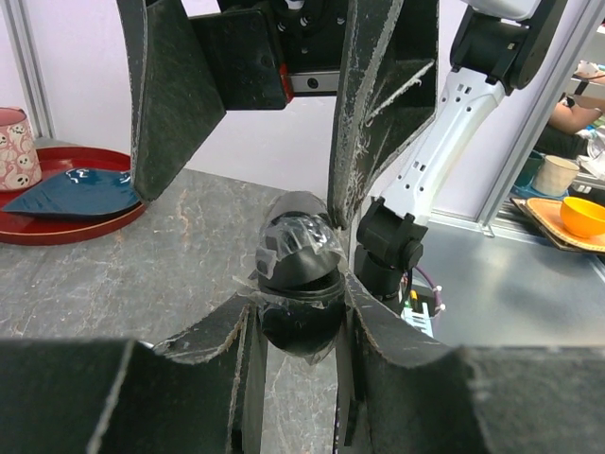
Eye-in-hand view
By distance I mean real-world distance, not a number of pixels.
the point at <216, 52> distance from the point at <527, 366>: 19 centimeters
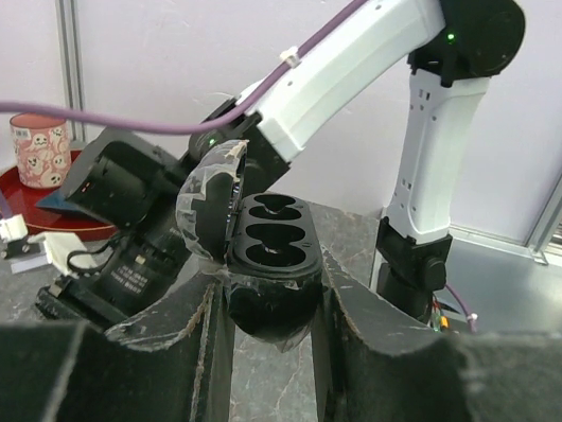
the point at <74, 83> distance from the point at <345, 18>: 78 centimeters
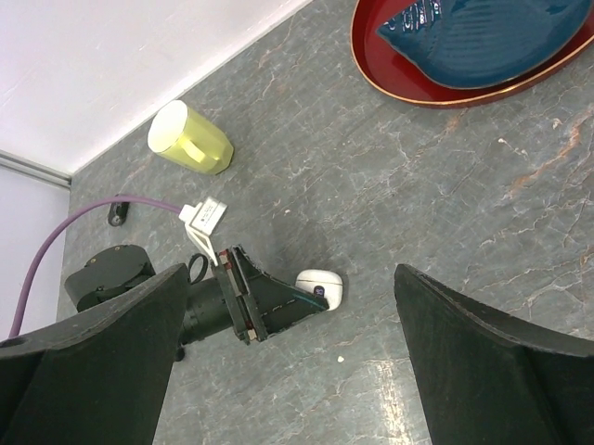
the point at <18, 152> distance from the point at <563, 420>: 108 centimeters
